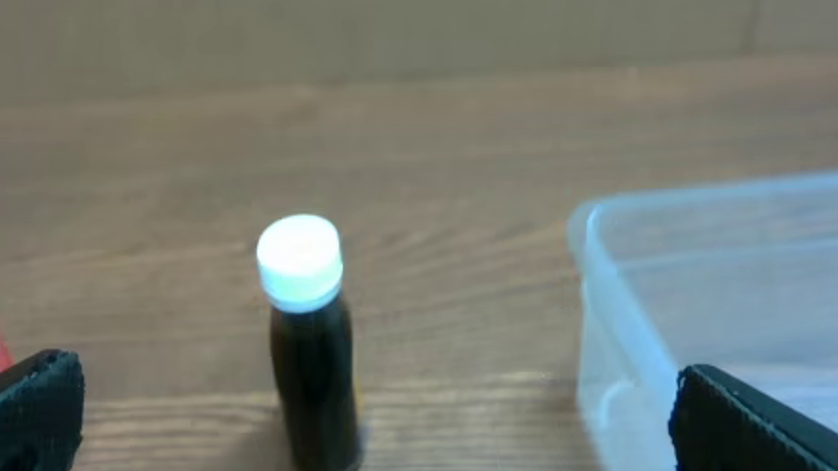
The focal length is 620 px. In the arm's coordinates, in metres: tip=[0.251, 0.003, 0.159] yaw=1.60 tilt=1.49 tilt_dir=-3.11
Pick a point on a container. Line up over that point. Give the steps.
Container: at (798, 281)
Spot straight below the gripper: below the picture
Gap right in the picture ≈ 0.190 m
Gap up in the picture ≈ 0.153 m
Picture right, in the arm's axes = (cos(yaw), sin(yaw)) = (cos(1.60), sin(1.60)) = (-0.029, 1.000)
Picture up, in the arm's axes = (-sin(yaw), cos(yaw)) = (-1.000, -0.029)
Move = gap right * picture right + gap up * picture up = 0.190 * (-0.029, 1.000) + 0.153 * (-1.000, -0.029) = (-0.159, 0.186) m
New position = tip + move = (0.251, 0.003) + (-0.159, 0.186) = (0.092, 0.189) m
Distance to move = sqrt((-0.159)^2 + 0.186^2) = 0.245 m
Already lined up (within 0.02 m)? 0.245 >= 0.02, so no
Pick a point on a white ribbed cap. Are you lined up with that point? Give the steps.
White ribbed cap: at (299, 254)
Spot straight below the gripper: below the picture
Gap right in the picture ≈ -0.029 m
Gap up in the picture ≈ 0.104 m
Picture right, in the arm's axes = (cos(yaw), sin(yaw)) = (cos(1.60), sin(1.60)) = (-0.029, 1.000)
Picture up, in the arm's axes = (-sin(yaw), cos(yaw)) = (-1.000, -0.029)
Move = gap right * picture right + gap up * picture up = -0.029 * (-0.029, 1.000) + 0.104 * (-1.000, -0.029) = (-0.103, -0.032) m
New position = tip + move = (0.251, 0.003) + (-0.103, -0.032) = (0.148, -0.029) m
Distance to move = sqrt((-0.103)^2 + (-0.032)^2) = 0.108 m
Lined up (within 0.02 m)? 0.108 >= 0.02, so no
